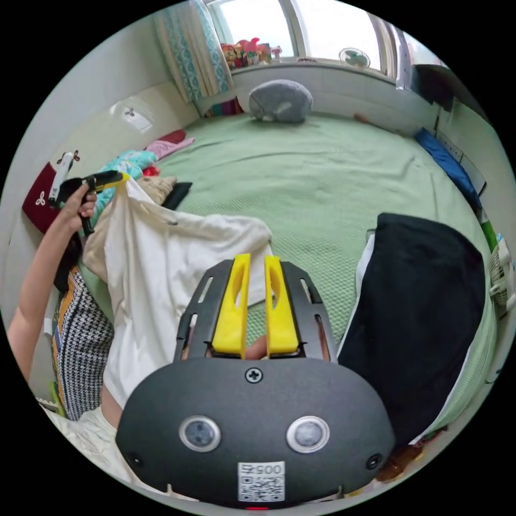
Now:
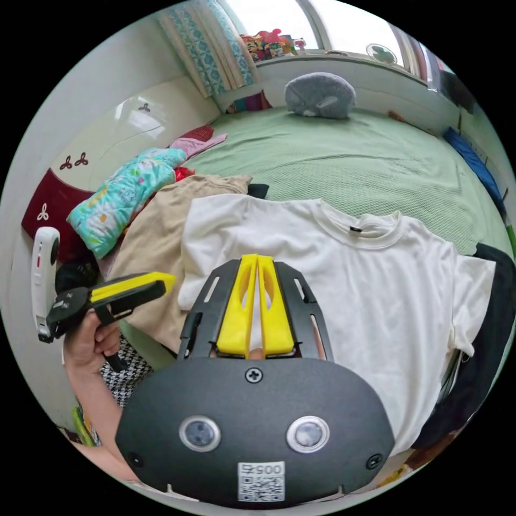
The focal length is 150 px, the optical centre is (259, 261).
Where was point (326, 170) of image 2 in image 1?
[241, 168]
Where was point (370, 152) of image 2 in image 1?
[297, 149]
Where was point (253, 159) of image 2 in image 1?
[199, 162]
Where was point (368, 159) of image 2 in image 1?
[288, 155]
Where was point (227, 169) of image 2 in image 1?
[180, 170]
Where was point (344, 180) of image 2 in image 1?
[250, 174]
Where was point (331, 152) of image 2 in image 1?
[257, 153]
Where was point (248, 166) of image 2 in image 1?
[192, 168]
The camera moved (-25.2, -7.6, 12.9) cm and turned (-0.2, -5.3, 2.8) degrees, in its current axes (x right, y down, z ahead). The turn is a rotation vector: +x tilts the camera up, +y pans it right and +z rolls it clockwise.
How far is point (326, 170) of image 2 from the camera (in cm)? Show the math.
Match in image 1: (241, 168)
Lens distortion: too large to triangulate
Depth ≈ 39.9 cm
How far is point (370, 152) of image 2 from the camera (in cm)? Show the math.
Match in image 1: (297, 149)
Lens distortion: too large to triangulate
Depth ≈ 40.9 cm
